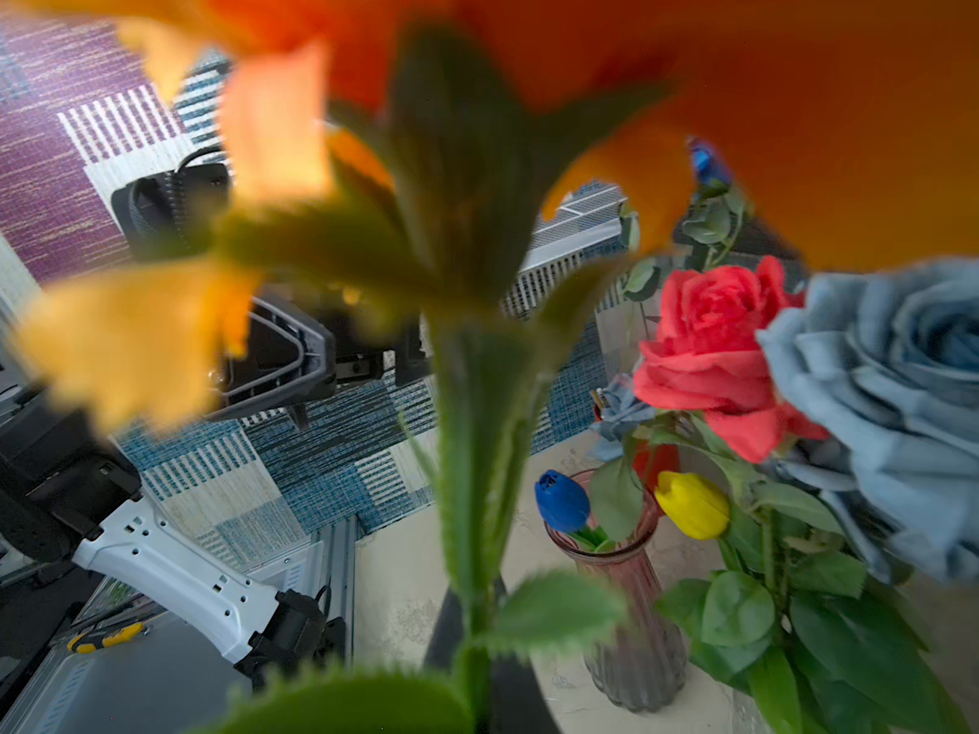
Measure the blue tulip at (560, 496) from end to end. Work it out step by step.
True size ≈ 4.2 cm
Endpoints: (550, 470), (574, 530)
Apparent size = √((574 - 550)² + (530 - 470)²) = 65 px
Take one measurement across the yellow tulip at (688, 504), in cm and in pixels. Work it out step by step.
True size ≈ 3.2 cm
Endpoints: (673, 520), (711, 482)
Apparent size = √((711 - 673)² + (520 - 482)²) = 54 px
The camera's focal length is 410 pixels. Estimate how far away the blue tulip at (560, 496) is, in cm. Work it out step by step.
Distance = focal length · true size / apparent size = 410 · 4.2 / 65 = 26.5 cm
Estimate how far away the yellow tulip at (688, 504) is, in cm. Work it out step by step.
Distance = focal length · true size / apparent size = 410 · 3.2 / 54 = 24.3 cm
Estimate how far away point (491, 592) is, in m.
0.08
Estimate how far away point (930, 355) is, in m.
0.12
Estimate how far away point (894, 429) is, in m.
0.12
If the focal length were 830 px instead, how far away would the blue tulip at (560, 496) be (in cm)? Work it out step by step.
Distance = focal length · true size / apparent size = 830 · 4.2 / 65 = 53.6 cm
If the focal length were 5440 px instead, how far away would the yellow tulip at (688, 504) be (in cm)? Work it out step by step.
Distance = focal length · true size / apparent size = 5440 · 3.2 / 54 = 322.4 cm
